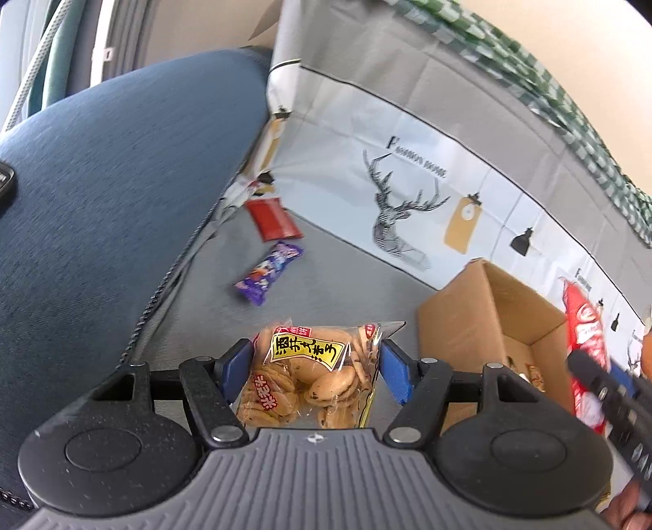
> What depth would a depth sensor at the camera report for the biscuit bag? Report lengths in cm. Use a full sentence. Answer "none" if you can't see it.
From the lens, the biscuit bag is about 12.8 centimeters away.
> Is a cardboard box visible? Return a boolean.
True
